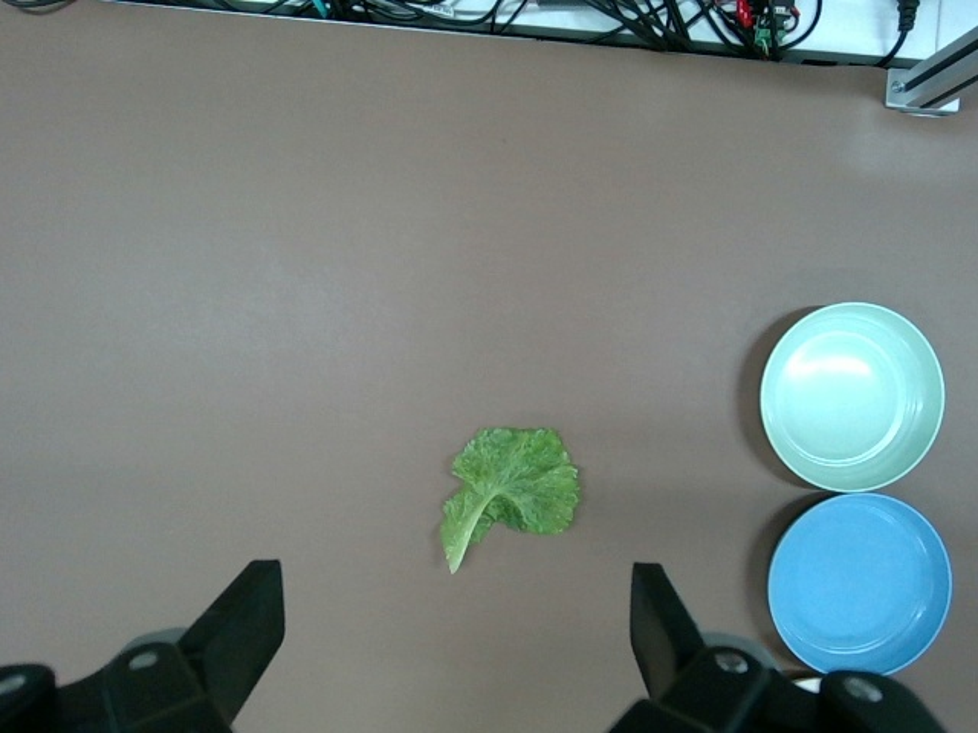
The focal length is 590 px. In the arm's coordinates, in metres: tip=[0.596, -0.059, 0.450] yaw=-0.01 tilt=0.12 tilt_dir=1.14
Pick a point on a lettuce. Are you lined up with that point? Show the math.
Lettuce: pixel (517, 474)
Going straight down, the gripper lands at: (464, 442)
Offset right in the picture ≈ 0.054 m
Offset up in the picture ≈ -0.032 m
Picture right, in the arm's axes = (cos(yaw), sin(yaw)) = (cos(-0.01), sin(-0.01)) = (1.000, -0.010)
Picture up, in the arm's axes = (-sin(yaw), cos(yaw)) = (0.010, 1.000)
Move = offset right · picture right + offset up · picture up = 0.054 · (1.000, -0.010) + (-0.032) · (0.010, 1.000) = (0.054, -0.033) m
Target = tip + move = (0.596, -0.059) + (0.054, -0.033) = (0.650, -0.092) m
Length of the move = √(0.054² + (-0.033)²) = 0.063 m
Lined up (within 0.02 m)? 0.063 ≥ 0.02, so no
